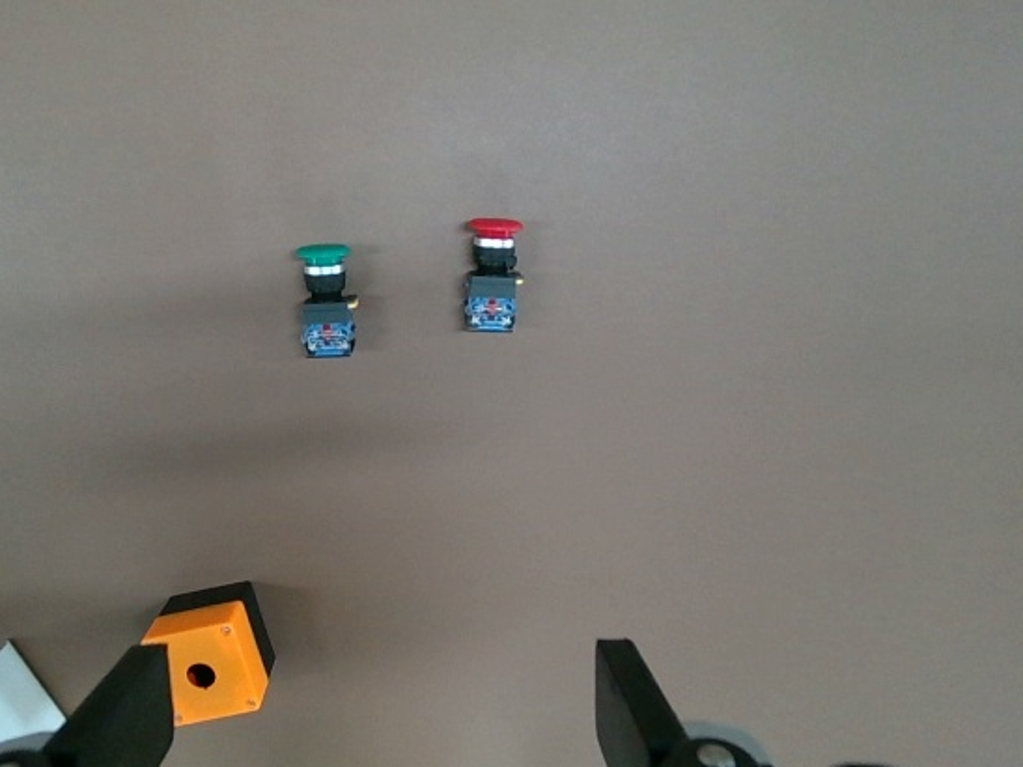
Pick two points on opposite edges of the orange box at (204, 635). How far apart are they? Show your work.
Physical span ≈ 9.9 cm
Opposite edges: (191, 593), (229, 714)
Span in the image = sqrt((229 - 191)^2 + (714 - 593)^2) = 127 px
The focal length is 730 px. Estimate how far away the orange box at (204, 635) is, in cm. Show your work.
Depth = focal length * physical span / span in the image = 730 * 9.9 / 127 = 56.9 cm
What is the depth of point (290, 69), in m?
0.496
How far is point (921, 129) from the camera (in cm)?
51.1
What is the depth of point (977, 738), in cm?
64.4
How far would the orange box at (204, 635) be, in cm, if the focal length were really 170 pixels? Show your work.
Depth = focal length * physical span / span in the image = 170 * 9.9 / 127 = 13.3 cm
